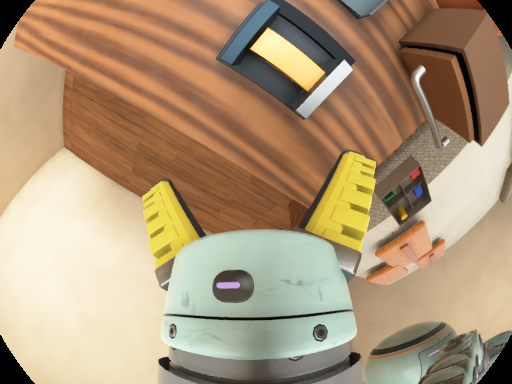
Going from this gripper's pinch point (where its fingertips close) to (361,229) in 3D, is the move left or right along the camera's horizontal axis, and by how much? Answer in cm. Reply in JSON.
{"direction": "right", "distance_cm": 4.0}

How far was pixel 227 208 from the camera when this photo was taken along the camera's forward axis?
1.543m

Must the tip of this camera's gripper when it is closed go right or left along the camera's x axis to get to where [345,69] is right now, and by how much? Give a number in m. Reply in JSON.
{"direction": "right", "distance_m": 0.113}

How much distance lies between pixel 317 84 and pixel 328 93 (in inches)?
0.73

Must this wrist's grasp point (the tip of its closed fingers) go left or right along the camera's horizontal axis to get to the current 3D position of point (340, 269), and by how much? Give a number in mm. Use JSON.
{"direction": "right", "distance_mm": 27}

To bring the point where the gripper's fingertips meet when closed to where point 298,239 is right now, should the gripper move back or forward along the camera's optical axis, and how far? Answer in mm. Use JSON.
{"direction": "back", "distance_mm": 72}

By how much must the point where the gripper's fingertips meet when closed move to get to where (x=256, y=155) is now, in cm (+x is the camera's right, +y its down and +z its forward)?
(0.2, -6.6, 23.3)

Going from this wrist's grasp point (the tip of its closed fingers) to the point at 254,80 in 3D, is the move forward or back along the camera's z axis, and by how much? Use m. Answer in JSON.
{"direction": "forward", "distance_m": 0.120}

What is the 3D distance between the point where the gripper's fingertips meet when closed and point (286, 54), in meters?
0.177

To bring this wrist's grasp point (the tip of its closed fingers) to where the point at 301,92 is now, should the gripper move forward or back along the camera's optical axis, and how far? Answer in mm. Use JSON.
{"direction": "forward", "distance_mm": 110}

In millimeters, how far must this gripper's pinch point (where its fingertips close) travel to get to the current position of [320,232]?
66

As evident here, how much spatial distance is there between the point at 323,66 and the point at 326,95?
0.214 ft

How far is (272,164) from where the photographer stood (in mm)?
363

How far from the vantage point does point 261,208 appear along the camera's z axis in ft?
5.001

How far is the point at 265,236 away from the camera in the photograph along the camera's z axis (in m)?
0.045

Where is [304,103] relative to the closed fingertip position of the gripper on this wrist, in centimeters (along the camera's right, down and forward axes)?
(6.3, -10.7, 8.4)

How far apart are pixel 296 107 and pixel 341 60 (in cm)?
9.2

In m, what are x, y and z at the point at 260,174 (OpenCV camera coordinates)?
(0.010, -0.038, 0.382)

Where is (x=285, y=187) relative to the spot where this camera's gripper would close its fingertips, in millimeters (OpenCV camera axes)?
(69, -3, 285)

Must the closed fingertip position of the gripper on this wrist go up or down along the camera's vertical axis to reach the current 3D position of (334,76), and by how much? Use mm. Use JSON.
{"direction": "up", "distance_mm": 138}
